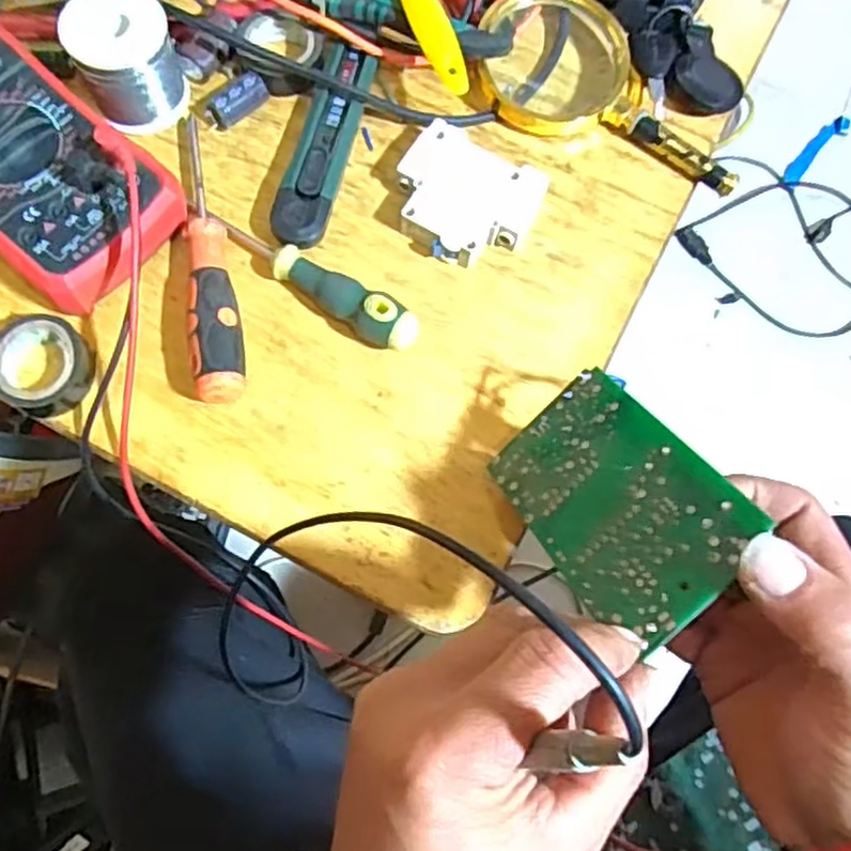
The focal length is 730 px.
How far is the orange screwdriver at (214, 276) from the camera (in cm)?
38.0
